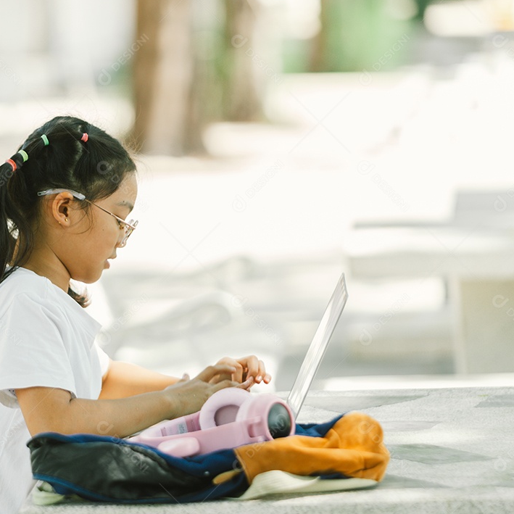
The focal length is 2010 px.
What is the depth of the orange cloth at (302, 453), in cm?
277.0
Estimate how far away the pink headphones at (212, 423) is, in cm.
287.9
